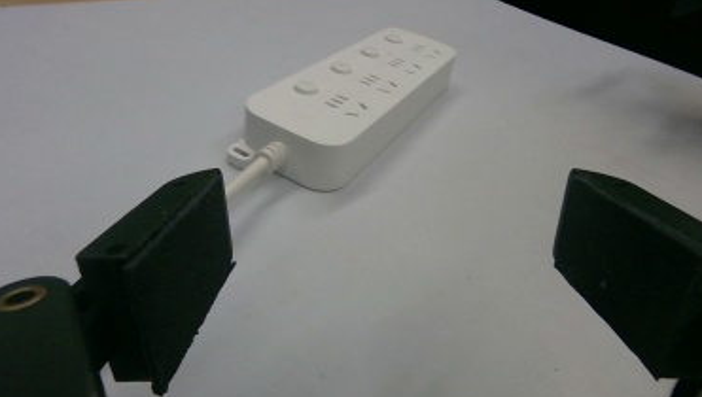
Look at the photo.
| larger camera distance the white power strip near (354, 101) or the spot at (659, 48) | spot at (659, 48) |
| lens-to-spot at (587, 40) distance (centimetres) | 55.5 |
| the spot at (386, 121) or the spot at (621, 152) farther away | spot at (621, 152) |
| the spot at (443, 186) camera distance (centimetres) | 25.6 |
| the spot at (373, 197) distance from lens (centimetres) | 23.7 |
